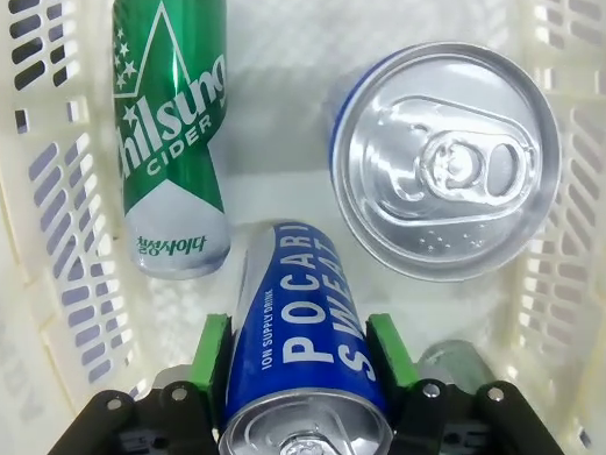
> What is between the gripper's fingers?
A blue Pocari Sweat can
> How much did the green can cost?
The photo doesn't show a price, so I can't tell how much it cost.
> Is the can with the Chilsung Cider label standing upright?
No, it's lying down
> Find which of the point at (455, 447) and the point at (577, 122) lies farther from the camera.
point at (577, 122)
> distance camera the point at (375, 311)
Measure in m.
0.243
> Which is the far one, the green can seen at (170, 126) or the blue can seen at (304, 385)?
green can
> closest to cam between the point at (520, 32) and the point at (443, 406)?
point at (443, 406)
